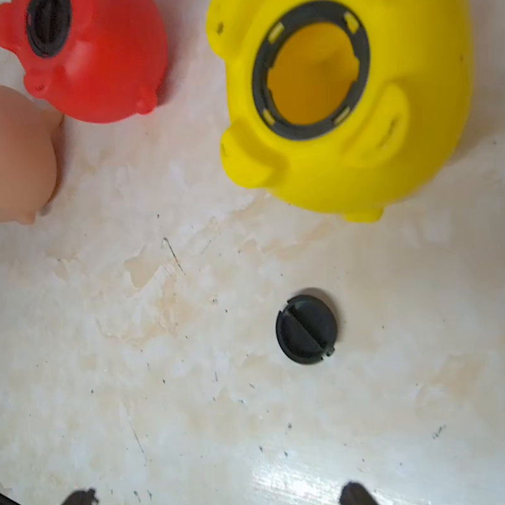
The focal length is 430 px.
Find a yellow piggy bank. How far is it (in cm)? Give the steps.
Location: (340, 30)
Edges: (226, 76), (471, 47)
Span in pixels = √((471 − 226)² + (76 − 47)²) = 247 px
Actual span ≈ 9.2 cm
Distance = focal length × actual span / span in pixels = 430 × 9.2 / 247 = 16.0 cm
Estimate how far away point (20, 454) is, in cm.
44.4
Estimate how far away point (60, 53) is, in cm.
27.4
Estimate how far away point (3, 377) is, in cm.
47.5
